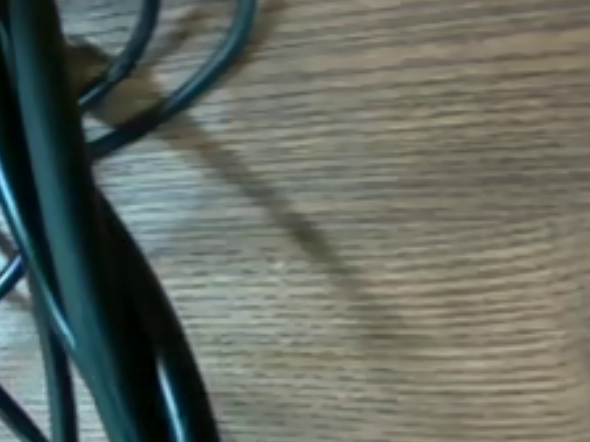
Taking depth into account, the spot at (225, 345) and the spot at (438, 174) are 0.053 m apart.
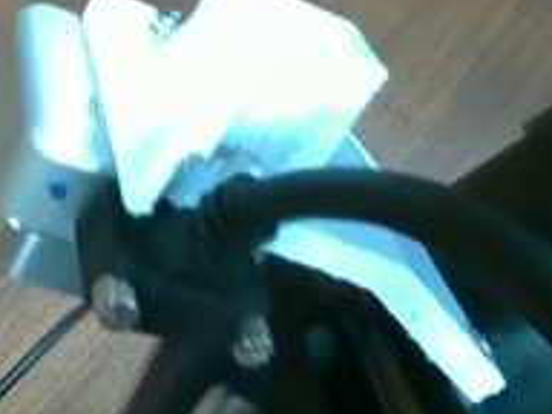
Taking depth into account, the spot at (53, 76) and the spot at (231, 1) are 0.026 m apart.
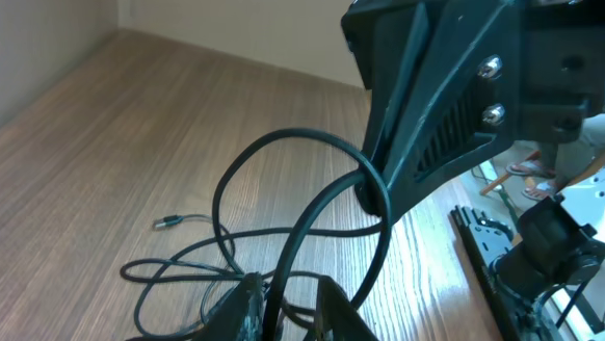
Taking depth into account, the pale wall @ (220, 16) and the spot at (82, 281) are 0.645 m apart.
